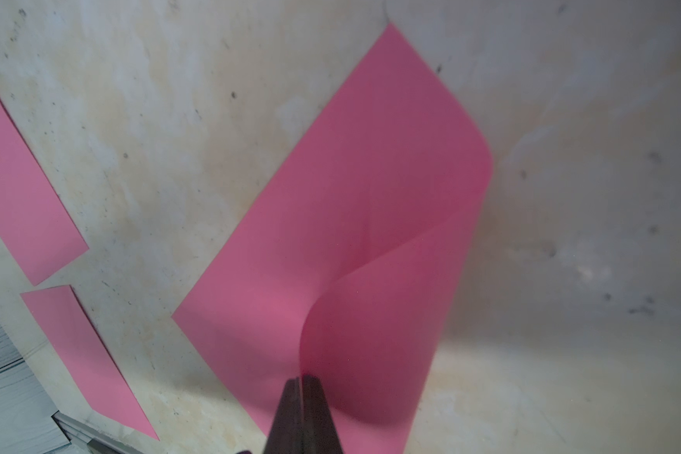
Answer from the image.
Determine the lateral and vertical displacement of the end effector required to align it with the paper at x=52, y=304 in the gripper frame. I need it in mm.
Left 287 millimetres, down 110 millimetres
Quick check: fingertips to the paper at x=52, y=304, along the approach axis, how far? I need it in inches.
Around 6.5 inches
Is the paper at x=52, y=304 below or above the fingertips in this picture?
Above
